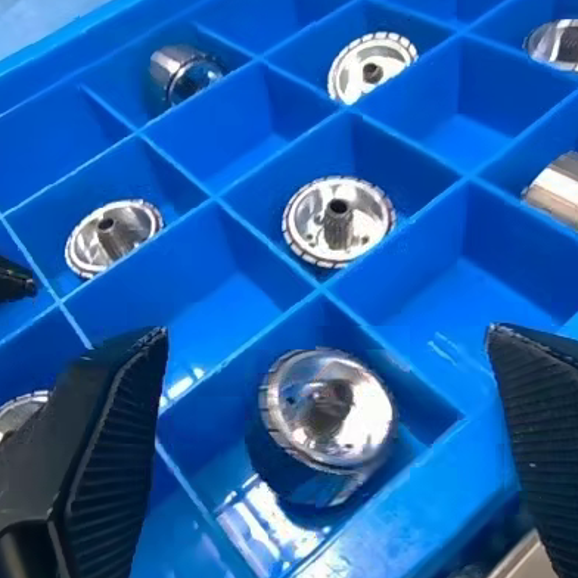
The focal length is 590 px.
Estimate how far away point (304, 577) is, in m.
0.094
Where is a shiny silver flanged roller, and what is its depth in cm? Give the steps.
Pixel: (322, 432)
Edge pixels: (264, 478), (370, 372)
Size in pixels = √((370 − 264)² + (478 − 372)²) = 150 px
True size ≈ 3.7 cm
Depth = focal length × true size / size in pixels = 590 × 3.7 / 150 = 14.6 cm
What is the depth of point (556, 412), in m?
0.081
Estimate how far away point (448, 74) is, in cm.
21.3
